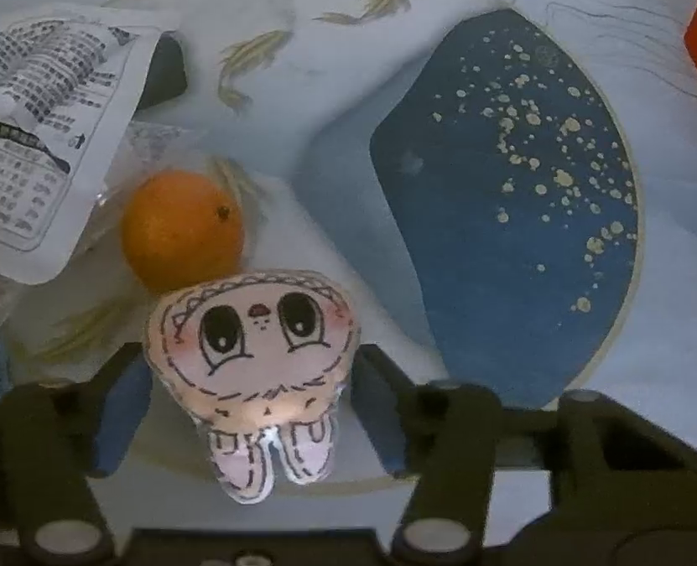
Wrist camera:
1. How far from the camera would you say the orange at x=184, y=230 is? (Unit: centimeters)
The z-distance from the camera to the orange at x=184, y=230 is 15.6 centimeters.
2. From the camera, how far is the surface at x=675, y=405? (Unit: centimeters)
The surface at x=675, y=405 has a depth from the camera of 17.7 centimeters.
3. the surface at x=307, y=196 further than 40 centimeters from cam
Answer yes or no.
no
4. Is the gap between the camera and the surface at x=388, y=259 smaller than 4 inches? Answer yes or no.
no
